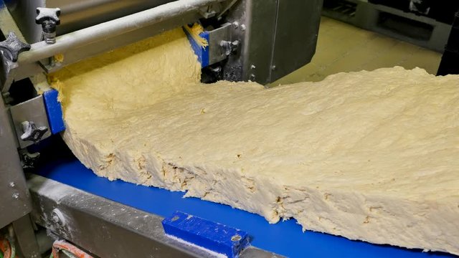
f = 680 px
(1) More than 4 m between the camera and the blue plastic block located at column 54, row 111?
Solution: No.
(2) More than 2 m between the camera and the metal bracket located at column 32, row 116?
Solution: No.
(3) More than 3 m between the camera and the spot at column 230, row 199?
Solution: No.
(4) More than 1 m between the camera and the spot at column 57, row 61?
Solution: Yes.
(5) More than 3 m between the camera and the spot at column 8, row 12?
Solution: No.
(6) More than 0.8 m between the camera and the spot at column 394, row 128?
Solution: Yes.
